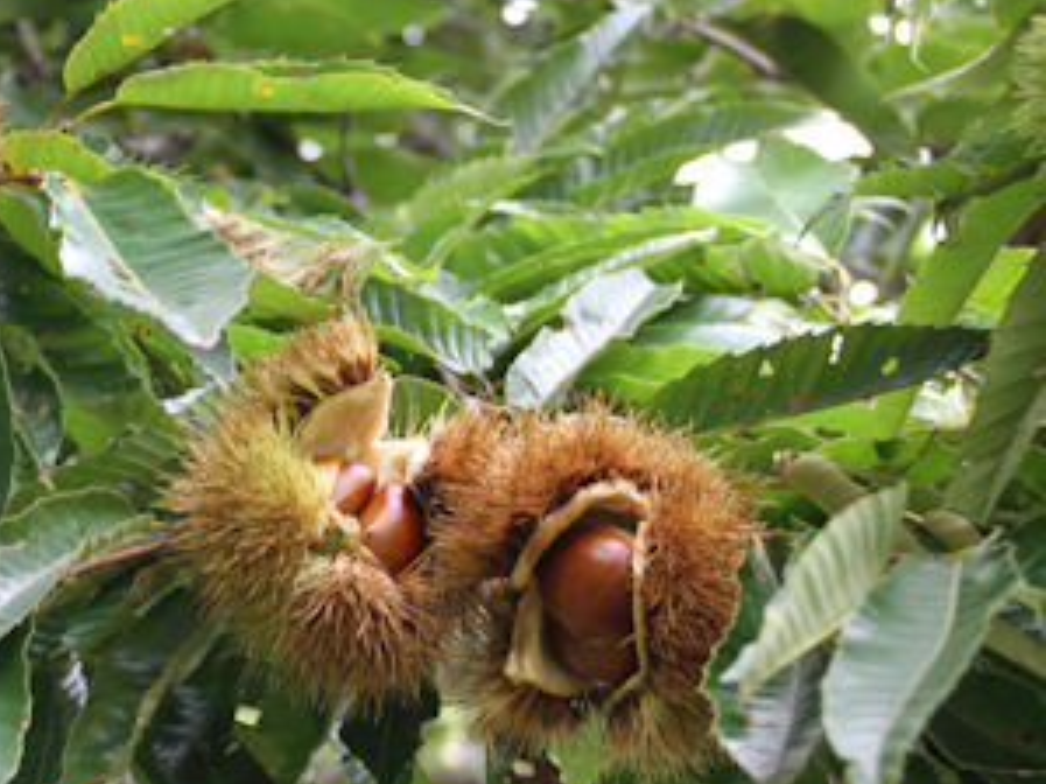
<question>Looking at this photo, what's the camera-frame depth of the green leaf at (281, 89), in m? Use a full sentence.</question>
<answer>The picture puts the green leaf at (281, 89) at a depth of 0.579 m.</answer>
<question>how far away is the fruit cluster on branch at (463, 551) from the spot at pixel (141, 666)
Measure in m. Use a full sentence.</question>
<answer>As the crow flies, the spot at pixel (141, 666) to the fruit cluster on branch at (463, 551) is 0.070 m.</answer>
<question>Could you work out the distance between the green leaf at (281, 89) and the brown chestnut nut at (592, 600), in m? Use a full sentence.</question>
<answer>The real-world distance between the green leaf at (281, 89) and the brown chestnut nut at (592, 600) is approximately 0.136 m.</answer>
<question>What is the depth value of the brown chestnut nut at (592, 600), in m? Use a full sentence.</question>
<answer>From the viewpoint of this photo, the brown chestnut nut at (592, 600) is 0.504 m away.</answer>
